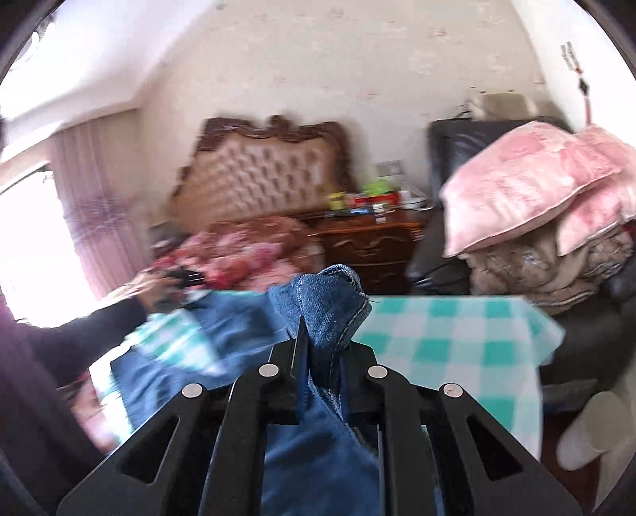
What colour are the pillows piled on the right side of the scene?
Pink
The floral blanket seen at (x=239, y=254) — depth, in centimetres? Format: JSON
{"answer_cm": 118.5}
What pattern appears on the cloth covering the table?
A checked pattern
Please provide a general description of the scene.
The photo shows a bedroom in which a black gripper is holding part of a denim garment over a covered table. Behind the table are a bed with a carved headboard, a wooden nightstand with assorted items on it, and a dark seat piled with pillows and bedding. A person's arm reaches in from the left, near a bright window with a curtain.
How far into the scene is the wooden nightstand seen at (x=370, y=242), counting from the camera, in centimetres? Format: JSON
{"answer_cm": 108.9}
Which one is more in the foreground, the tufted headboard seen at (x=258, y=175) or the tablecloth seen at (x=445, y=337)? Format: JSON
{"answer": "tablecloth"}
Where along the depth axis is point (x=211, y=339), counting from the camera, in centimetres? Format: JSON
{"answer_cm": 54.4}
